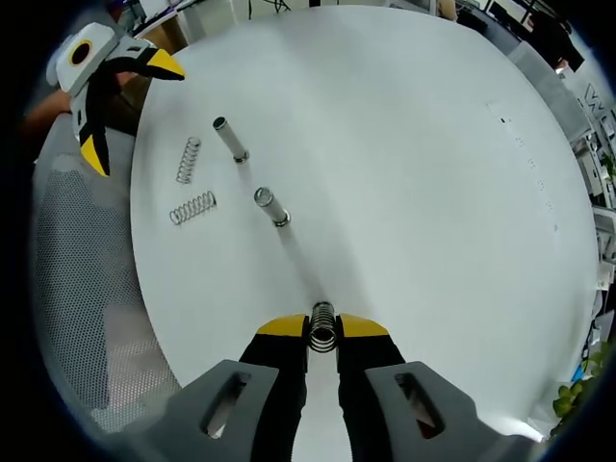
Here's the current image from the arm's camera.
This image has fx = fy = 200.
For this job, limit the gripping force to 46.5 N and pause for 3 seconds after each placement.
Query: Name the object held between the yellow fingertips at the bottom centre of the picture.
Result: It is a metal coil spring.
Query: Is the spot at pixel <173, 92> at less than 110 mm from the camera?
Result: Nope
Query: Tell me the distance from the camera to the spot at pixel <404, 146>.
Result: The depth is 185 mm.
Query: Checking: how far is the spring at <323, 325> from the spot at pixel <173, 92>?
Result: Estimated: 382 mm.
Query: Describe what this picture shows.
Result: A yellow-tipped gripper holds a coil spring over a white table with two upright metal pins and two more springs, while another similar gripper is visible at the upper left.
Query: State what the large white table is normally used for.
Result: Supporting items while working
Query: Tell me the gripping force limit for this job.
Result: The gripping force limit is 46.5 N.
